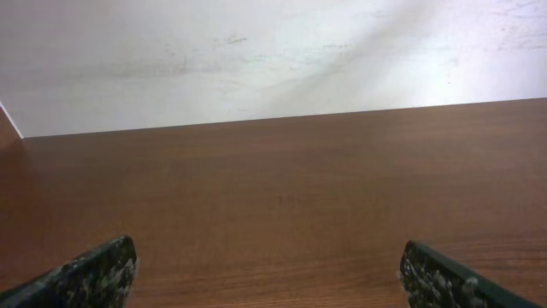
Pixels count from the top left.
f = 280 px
Q1. What's the depth to the spot at 509,191? Report lengths in m. Answer in a sentence.
A1. From the viewpoint of this photo, the spot at 509,191 is 0.364 meters away.

Q2. Tell me the distance from the viewpoint to the spot at 67,31. Report lengths in m. Answer in a sentence.
A2. The camera is separated from the spot at 67,31 by 0.527 meters.

Q3. I want the one farther from the camera, the spot at 232,239 or the spot at 183,38. Answer in a sentence.
A3. Between the spot at 232,239 and the spot at 183,38, the one lying at greater depth is the spot at 183,38.

